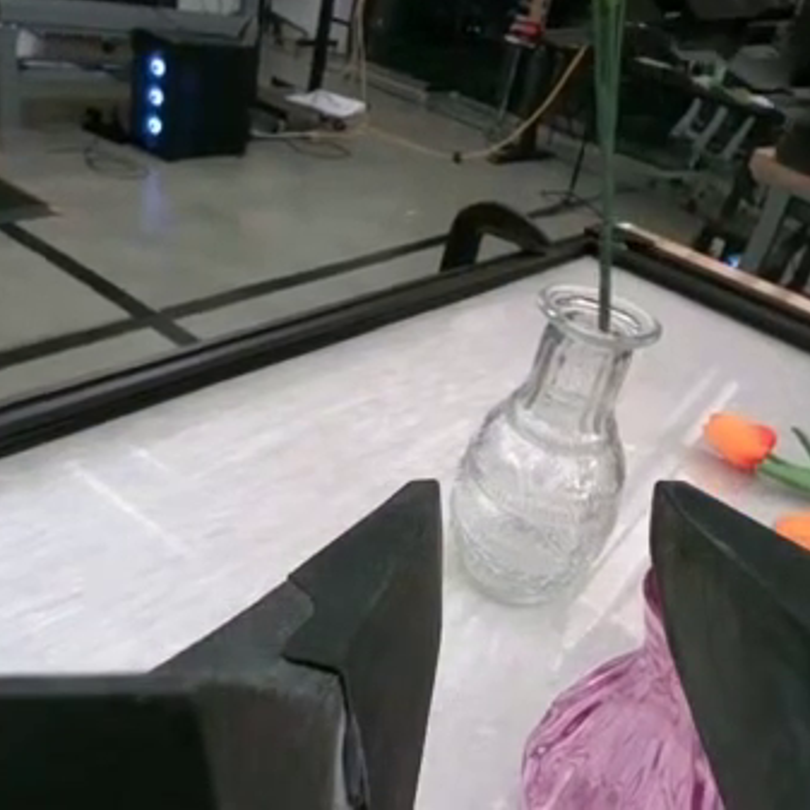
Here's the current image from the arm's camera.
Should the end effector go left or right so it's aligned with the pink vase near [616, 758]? right
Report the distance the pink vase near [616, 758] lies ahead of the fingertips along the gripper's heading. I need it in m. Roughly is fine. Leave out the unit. 0.07
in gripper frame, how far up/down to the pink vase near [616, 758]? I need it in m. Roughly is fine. down 0.12
